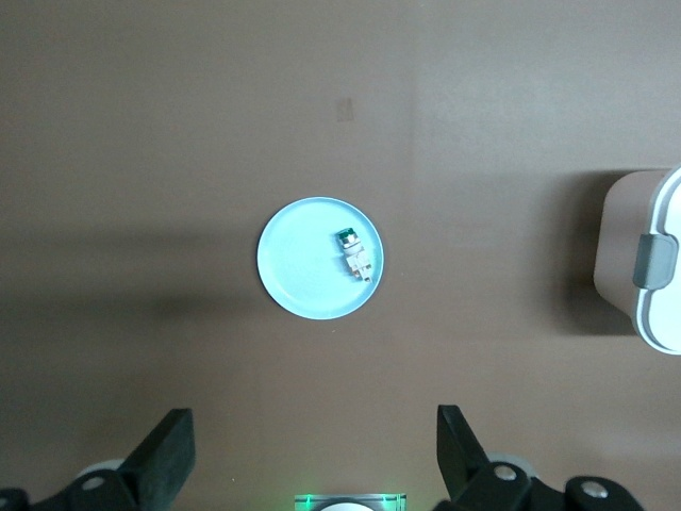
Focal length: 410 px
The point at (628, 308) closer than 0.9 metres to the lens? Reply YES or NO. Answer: YES
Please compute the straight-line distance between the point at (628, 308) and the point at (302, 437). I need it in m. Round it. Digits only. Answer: 0.52
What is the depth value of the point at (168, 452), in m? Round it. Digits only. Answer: 0.13
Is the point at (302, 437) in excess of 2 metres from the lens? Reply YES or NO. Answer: NO
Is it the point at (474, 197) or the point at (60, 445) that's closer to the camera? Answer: point at (474, 197)
